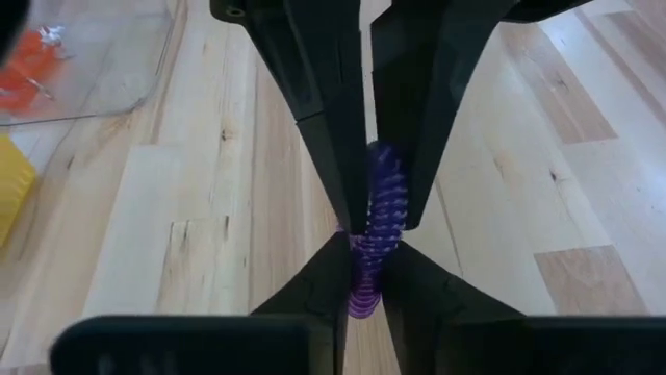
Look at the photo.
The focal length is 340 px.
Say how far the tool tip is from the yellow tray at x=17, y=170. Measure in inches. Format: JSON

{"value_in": 10.3}

